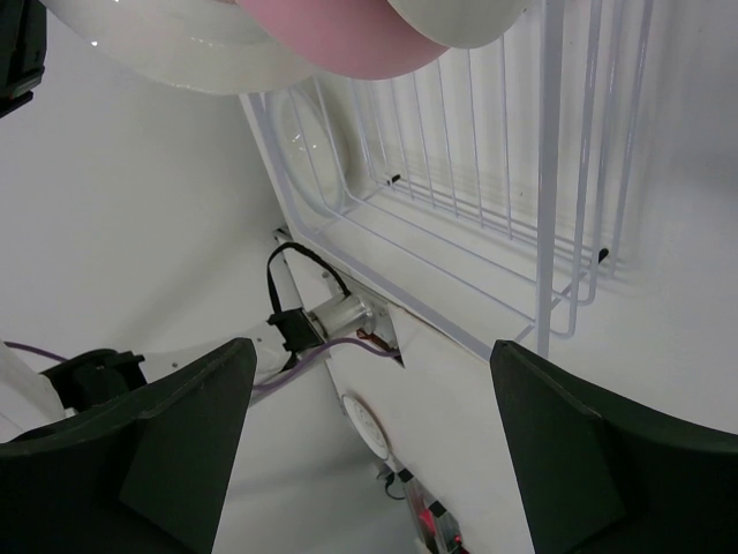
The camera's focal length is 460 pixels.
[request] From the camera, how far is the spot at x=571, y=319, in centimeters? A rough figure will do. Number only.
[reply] 34
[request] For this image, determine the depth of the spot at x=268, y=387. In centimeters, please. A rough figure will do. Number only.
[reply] 64
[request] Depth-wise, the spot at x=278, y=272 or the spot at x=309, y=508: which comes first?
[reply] spot at x=278, y=272
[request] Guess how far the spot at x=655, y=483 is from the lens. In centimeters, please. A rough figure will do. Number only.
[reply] 6
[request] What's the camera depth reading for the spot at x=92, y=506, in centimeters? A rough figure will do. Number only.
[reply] 7
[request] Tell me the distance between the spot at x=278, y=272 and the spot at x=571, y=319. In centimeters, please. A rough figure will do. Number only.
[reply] 82
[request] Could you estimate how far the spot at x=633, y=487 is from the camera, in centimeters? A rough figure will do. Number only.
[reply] 7
